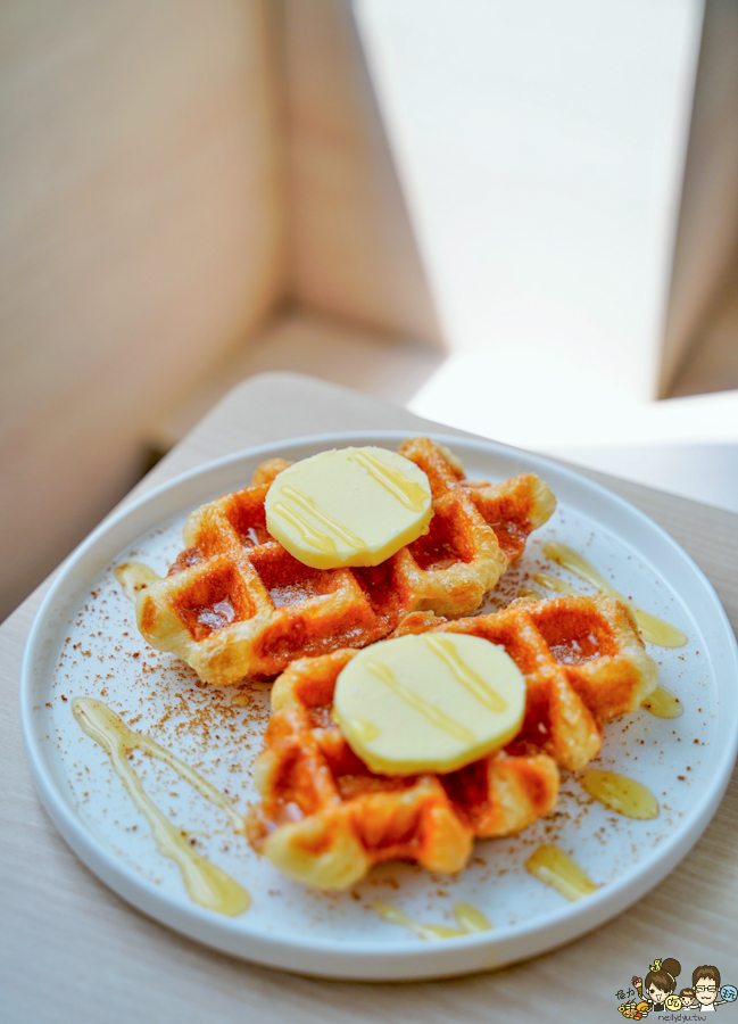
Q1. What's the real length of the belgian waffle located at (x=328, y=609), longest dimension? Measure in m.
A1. Approx. 0.131 m.

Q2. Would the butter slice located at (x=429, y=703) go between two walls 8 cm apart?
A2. Yes.

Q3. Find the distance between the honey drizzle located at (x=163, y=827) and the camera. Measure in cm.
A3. Approx. 38.4 cm.

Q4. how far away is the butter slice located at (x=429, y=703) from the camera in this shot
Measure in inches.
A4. Approx. 14.7 in.

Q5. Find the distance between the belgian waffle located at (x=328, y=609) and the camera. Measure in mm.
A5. Approx. 417 mm.

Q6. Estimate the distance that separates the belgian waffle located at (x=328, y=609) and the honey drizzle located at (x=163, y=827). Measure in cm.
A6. Approx. 7.9 cm.

